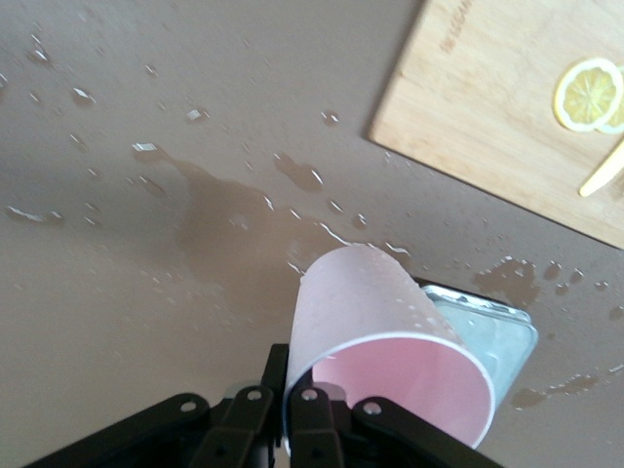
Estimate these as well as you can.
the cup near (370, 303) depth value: 5.3 inches
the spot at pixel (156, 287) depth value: 13.4 inches
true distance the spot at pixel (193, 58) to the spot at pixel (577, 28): 12.2 inches
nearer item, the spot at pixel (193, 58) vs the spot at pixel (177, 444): the spot at pixel (177, 444)
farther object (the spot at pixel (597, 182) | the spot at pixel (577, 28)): the spot at pixel (597, 182)
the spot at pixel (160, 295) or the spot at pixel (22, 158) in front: the spot at pixel (22, 158)
